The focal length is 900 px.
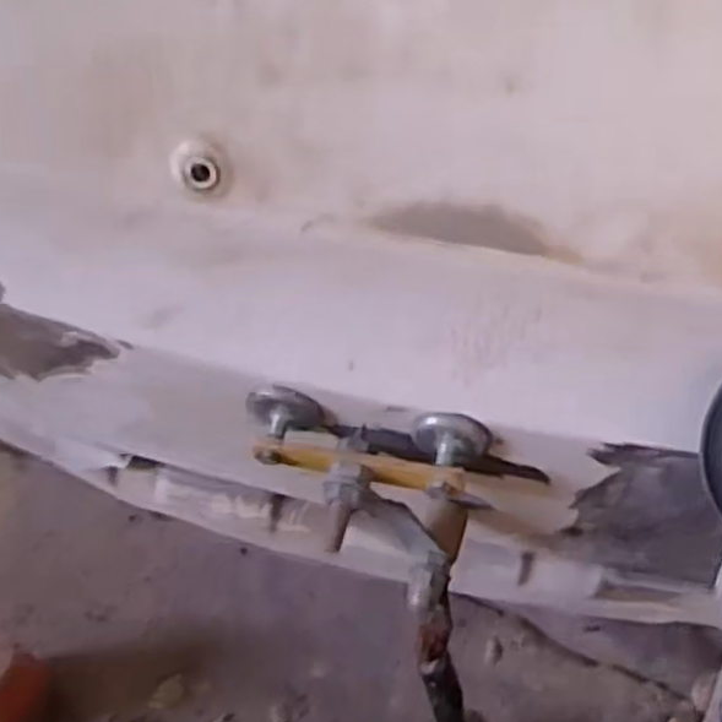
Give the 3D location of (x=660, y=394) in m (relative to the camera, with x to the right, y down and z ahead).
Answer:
(0.121, 0.013, 0.365)

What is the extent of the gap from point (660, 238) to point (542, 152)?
54 millimetres

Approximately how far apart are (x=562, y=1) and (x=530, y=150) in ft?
0.17

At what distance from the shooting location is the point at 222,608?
1069mm

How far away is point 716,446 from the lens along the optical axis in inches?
13.67

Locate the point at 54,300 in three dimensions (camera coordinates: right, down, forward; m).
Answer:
(-0.140, -0.028, 0.414)

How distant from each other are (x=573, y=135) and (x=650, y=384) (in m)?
0.11

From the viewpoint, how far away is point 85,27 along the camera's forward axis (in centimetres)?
32.4

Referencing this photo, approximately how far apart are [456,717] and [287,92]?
1.178 feet

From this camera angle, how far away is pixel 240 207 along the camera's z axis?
0.35 meters

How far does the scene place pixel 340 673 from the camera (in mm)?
1009

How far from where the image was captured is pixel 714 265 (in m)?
0.33

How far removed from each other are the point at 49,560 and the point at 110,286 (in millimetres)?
819

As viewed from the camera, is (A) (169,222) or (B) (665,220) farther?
(A) (169,222)

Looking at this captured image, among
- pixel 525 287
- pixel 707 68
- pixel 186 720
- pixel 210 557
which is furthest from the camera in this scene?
pixel 210 557

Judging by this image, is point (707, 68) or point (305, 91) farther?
point (305, 91)

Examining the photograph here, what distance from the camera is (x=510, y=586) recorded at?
0.54 m

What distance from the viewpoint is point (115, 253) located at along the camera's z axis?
1.268ft

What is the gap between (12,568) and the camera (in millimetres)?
1112

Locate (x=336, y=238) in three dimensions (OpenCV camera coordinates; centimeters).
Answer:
(-1.0, -4.8, 35.0)

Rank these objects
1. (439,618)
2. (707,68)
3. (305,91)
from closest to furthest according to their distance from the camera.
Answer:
(707,68) < (305,91) < (439,618)

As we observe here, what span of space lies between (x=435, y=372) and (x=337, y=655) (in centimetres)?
71.6

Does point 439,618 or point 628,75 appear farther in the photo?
point 439,618
